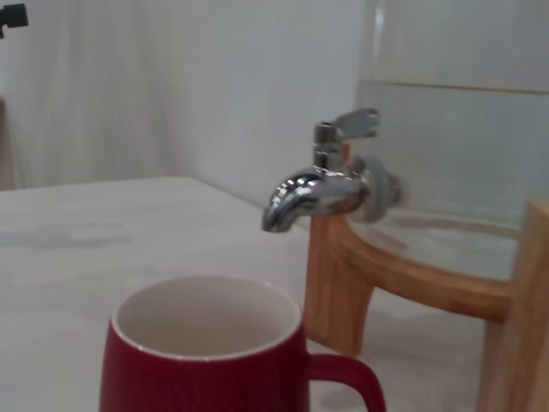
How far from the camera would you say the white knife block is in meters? The camera can't see the white knife block from here.
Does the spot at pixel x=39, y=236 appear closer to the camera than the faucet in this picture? no
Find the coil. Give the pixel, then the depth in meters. I don't see the coil anywhere in the frame.
